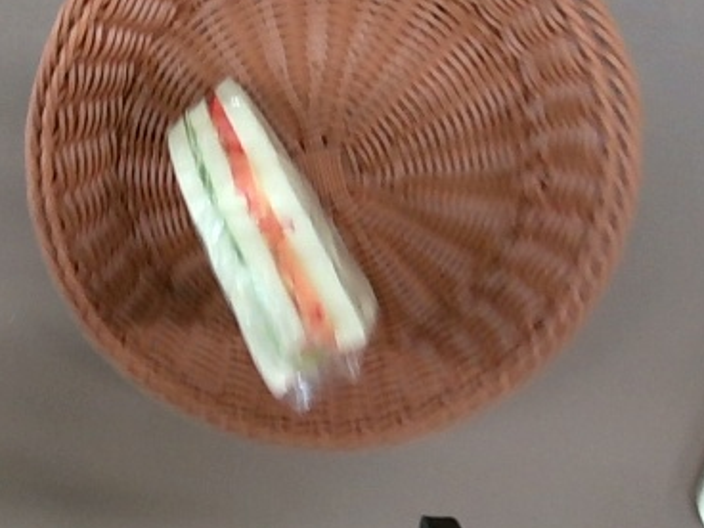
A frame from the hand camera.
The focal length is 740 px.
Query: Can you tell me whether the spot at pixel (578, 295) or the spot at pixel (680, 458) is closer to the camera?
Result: The spot at pixel (578, 295) sits closer.
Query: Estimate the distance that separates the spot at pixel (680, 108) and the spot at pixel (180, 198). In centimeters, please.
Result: They're about 26.8 cm apart.
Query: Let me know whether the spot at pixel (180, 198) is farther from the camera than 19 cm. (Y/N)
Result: Y.
